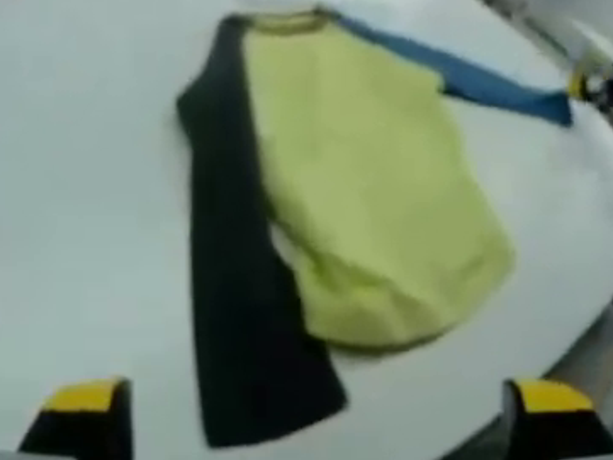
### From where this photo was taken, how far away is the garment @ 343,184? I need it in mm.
273mm.

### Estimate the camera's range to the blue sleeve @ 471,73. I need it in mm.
472mm.

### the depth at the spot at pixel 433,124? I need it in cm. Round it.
35cm.

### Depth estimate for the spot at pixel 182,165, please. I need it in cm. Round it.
27cm.

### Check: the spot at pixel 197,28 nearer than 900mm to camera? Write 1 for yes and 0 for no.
1

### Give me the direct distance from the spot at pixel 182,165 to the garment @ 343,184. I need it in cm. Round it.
13cm.

